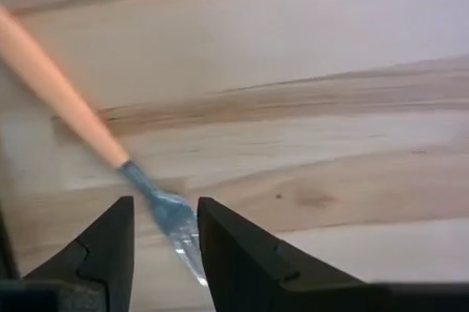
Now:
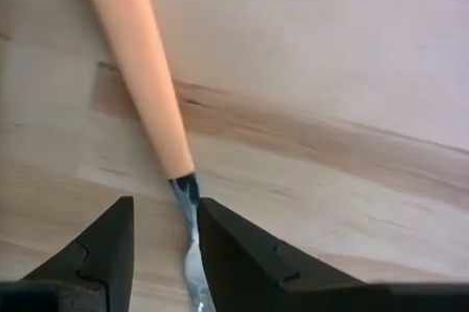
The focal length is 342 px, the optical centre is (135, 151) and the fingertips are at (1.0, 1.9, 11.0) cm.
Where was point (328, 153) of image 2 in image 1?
[214, 115]
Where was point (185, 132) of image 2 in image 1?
[115, 139]
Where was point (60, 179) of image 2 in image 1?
[57, 194]
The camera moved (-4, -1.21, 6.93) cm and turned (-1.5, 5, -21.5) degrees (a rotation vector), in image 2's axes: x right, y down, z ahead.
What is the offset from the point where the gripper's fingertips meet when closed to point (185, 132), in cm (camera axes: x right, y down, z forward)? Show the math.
Same point in image 1: (115, 139)
Lens distortion: small
With the camera's turn undone = (115, 139) rotated by (1.5, -5, 21.5) degrees = (93, 118)
Shift in x = 93 - 185 = -92 px
Pixels from centre = 93 - 135 = -42 px
Depth = (focal length * move right - pixels from centre * move ahead) / shift = (342 * (-4) - (-42) * 6.93) / (-92) = (-1368 - (-291.06)) / (-92) = -1076.94 / (-92) = 11.7 cm
Right of the camera = (x - centre x) * depth / focal length = (185 - 135) * 11.7 / 342 = 1.7 cm
Down from the camera = (y - centre y) * depth / focal length = (132 - 151) * 11.7 / 342 = -0.6 cm
From the fingertips = (right, down, depth) - fingertips = (1.7, -0.6, 11.7) - (1.0, 1.9, 11.0) = (0.7, -2.5, 0.7) cm
Would closing now pinch that exact spot? no
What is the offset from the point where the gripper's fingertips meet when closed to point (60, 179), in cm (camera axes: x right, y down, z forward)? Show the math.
Same point in image 1: (57, 194)
Lens distortion: small
With the camera's turn undone = (57, 194) rotated by (1.5, -5, 21.5) degrees = (17, 148)
Shift in x = 17 - 60 = -43 px
Pixels from centre = 17 - 135 = -118 px
Depth = (focal length * move right - pixels from centre * move ahead) / shift = (342 * (-4) - (-118) * 6.93) / (-43) = (-1368 - (-817.74)) / (-43) = -550.26 / (-43) = 12.8 cm
Right of the camera = (x - centre x) * depth / focal length = (60 - 135) * 12.8 / 342 = -2.8 cm
Down from the camera = (y - centre y) * depth / focal length = (179 - 151) * 12.8 / 342 = 1.0 cm
From the fingertips = (right, down, depth) - fingertips = (-2.8, 1.0, 12.8) - (1.0, 1.9, 11.0) = (-3.8, -0.9, 1.8) cm
Would closing now pinch that exact spot? no
